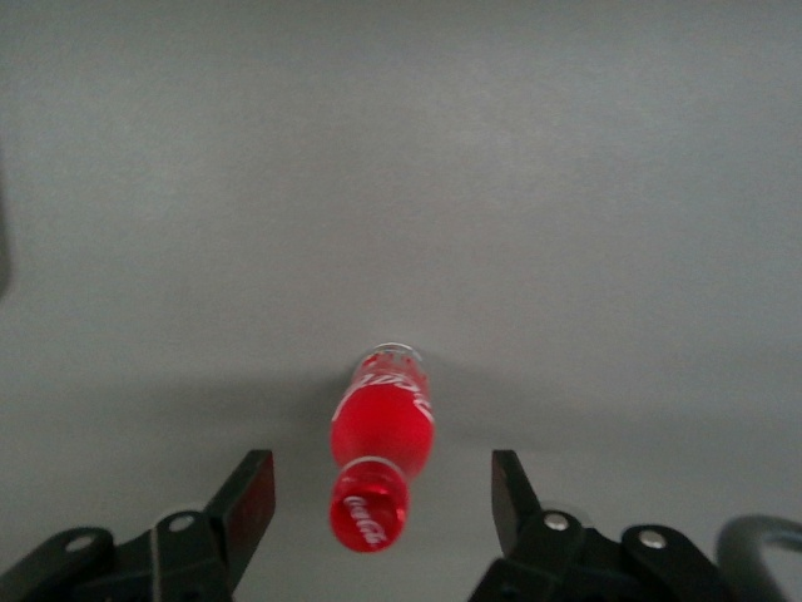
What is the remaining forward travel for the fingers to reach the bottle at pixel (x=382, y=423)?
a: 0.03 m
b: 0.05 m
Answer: b
